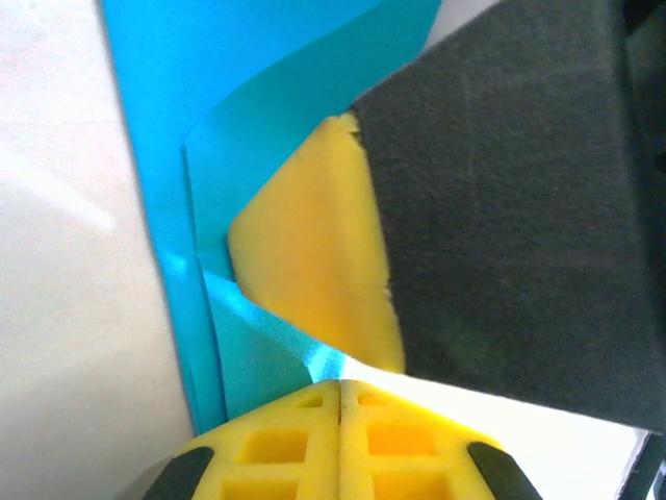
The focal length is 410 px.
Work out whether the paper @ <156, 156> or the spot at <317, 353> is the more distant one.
spot at <317, 353>
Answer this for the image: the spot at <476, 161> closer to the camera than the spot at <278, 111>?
yes
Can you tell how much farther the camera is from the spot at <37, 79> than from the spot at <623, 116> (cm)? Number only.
2.2
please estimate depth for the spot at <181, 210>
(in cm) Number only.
7.5
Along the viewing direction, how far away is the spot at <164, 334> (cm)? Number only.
7.4
